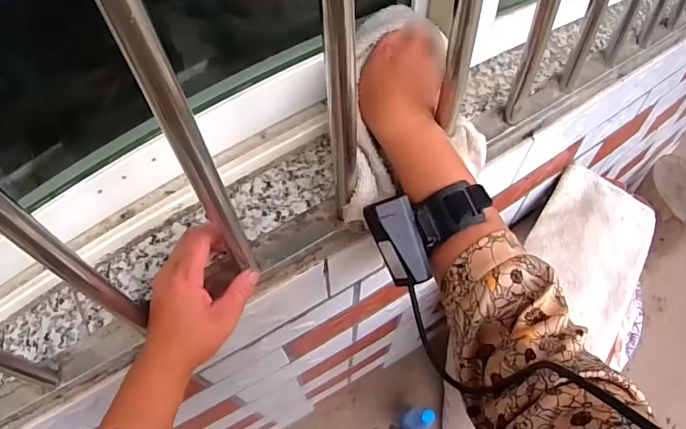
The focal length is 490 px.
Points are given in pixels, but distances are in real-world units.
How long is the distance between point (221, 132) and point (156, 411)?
0.263 m

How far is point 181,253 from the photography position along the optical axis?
1.165ft

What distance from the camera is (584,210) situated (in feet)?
2.346

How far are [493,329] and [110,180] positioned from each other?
34.8cm

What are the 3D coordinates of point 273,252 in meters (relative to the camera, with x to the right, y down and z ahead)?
(-0.062, 0.034, 0.433)

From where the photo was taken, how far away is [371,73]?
16.58 inches

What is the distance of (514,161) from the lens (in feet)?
1.928

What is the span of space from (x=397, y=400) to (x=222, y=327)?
108.6cm

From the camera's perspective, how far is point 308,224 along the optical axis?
1.457 ft

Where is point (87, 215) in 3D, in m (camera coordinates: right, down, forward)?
(-0.237, -0.003, 0.414)

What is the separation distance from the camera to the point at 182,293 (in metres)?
0.345

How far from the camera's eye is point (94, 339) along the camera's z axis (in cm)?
38.4

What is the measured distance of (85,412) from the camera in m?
0.405

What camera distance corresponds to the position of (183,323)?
34.7 centimetres

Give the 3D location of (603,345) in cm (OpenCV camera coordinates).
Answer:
(40.9, 18.6, 66.1)
